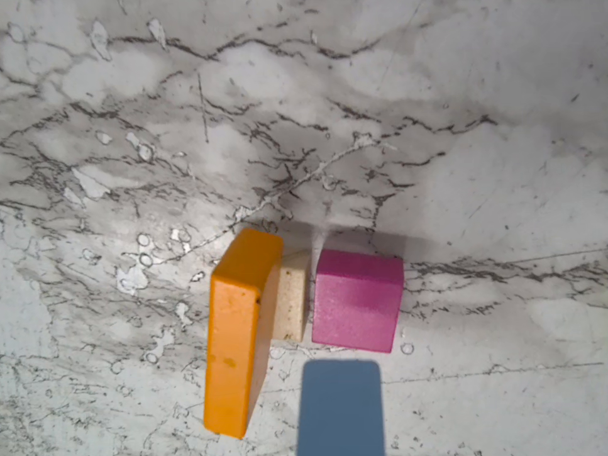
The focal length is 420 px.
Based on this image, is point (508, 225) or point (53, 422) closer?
point (508, 225)

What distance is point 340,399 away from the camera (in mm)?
73

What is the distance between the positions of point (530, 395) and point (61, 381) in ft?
0.693

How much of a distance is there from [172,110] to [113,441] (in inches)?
6.50

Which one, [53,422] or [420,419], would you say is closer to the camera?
[420,419]

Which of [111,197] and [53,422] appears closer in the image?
[111,197]

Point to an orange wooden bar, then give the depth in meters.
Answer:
[236,333], 0.119 meters

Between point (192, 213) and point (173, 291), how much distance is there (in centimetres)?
3.4

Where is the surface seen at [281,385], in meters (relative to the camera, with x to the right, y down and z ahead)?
(-0.009, 0.065, 0.183)

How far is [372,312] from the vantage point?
0.141 m

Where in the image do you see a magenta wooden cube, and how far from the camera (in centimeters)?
(357,305), 14.2 centimeters

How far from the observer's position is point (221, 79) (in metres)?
0.137

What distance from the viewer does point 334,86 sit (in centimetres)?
13.1

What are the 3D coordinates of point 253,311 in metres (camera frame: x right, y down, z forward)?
(-0.013, 0.022, 0.115)

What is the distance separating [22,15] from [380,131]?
0.370 ft

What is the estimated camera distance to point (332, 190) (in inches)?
5.67

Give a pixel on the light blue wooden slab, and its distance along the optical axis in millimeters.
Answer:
(338,424), 70 millimeters

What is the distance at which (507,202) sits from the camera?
13.4 centimetres

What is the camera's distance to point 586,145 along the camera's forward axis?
0.123m

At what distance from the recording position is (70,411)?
214mm
